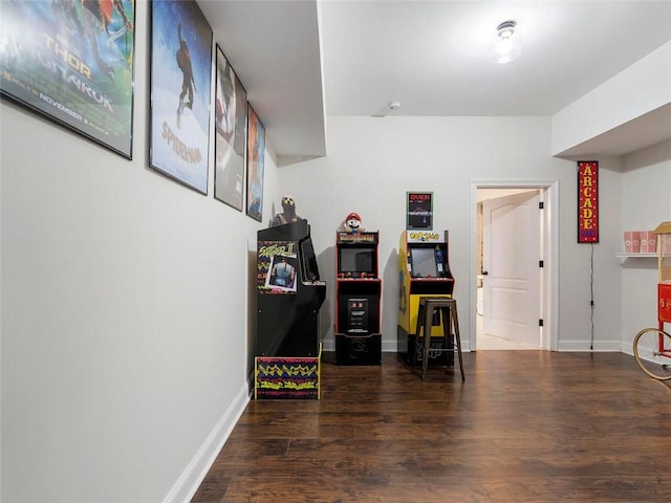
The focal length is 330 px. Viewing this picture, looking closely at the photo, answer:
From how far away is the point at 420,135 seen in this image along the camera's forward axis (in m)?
4.12

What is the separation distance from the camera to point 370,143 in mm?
4109

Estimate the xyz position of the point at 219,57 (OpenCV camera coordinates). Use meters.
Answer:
(-0.66, -1.11, 1.89)

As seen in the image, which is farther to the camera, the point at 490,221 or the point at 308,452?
the point at 490,221

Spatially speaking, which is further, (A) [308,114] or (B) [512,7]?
(A) [308,114]

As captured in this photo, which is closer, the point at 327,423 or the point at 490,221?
the point at 327,423

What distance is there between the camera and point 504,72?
313 cm

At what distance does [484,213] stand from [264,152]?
141 inches

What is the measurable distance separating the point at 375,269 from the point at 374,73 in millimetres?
1953

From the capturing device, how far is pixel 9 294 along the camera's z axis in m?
0.67

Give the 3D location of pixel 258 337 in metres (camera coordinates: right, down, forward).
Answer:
(-0.61, 0.69, 2.63)

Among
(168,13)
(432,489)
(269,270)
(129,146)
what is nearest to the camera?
(129,146)

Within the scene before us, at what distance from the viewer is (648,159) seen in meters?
3.79

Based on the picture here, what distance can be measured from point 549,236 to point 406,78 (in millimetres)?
2637

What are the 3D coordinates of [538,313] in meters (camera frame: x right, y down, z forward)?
(2.61, 0.80, 4.27)

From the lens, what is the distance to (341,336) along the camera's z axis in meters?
3.51

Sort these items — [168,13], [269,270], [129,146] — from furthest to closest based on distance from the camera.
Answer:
[269,270], [168,13], [129,146]

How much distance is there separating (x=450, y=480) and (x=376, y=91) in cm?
340

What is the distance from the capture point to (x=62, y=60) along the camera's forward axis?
2.54ft

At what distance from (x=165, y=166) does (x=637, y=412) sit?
3445 millimetres

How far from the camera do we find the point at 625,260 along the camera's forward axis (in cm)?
405

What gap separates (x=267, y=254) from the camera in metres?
2.65

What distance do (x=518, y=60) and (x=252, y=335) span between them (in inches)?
131
